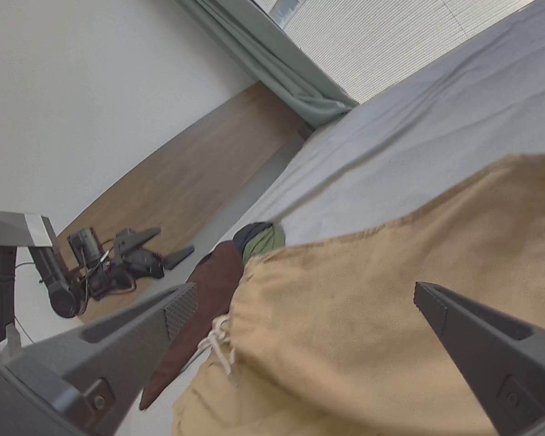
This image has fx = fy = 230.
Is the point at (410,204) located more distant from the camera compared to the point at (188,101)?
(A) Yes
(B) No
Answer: (B) No
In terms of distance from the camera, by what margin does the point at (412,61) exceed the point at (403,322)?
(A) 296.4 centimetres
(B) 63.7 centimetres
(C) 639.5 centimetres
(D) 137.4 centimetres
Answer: (B) 63.7 centimetres
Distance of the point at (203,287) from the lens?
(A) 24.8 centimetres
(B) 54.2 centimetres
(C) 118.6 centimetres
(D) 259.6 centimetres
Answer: (B) 54.2 centimetres
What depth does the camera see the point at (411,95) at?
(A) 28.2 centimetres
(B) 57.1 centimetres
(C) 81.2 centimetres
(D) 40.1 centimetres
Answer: (B) 57.1 centimetres
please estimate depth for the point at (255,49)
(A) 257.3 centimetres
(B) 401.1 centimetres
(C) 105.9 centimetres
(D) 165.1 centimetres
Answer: (C) 105.9 centimetres
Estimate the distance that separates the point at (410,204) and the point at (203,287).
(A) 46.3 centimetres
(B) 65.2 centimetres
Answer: (A) 46.3 centimetres
